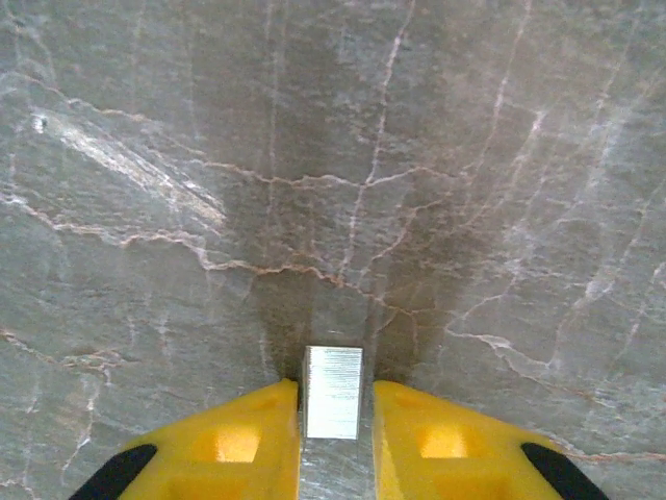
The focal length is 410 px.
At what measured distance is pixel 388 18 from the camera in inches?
2.46

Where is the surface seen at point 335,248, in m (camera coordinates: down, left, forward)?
(0.000, 0.000, 0.078)

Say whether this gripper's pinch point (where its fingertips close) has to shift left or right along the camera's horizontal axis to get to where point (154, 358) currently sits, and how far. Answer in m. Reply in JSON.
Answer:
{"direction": "left", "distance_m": 0.041}

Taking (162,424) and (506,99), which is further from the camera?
(162,424)

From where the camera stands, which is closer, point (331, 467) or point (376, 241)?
point (376, 241)

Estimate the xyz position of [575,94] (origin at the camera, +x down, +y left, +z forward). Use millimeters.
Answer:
(-25, -39, 66)

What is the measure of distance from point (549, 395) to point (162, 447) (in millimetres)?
80

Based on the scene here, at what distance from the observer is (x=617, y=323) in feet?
0.272

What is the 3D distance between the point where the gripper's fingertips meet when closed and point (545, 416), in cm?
4.8

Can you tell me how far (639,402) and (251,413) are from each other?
86 millimetres

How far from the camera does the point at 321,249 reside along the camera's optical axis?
7.8cm

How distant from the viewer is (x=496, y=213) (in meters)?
0.074

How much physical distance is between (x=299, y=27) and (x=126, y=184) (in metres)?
0.041

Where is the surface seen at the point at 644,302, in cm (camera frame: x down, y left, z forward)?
(1.1, -6.2, 8.1)

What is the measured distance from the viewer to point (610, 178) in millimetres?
71

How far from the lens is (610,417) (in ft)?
0.305

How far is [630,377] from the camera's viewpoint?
88 mm

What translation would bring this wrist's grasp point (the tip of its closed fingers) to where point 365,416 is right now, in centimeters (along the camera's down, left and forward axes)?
(0.4, -0.6, 0.1)

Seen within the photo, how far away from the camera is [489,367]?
8.8cm

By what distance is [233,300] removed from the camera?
0.272 ft

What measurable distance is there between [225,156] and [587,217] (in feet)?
0.218

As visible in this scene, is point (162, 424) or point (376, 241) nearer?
point (376, 241)

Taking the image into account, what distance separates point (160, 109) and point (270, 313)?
0.043 meters

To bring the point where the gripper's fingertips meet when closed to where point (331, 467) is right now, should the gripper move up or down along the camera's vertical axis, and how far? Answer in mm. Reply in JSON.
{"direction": "down", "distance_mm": 20}

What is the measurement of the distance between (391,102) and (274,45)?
0.021 metres
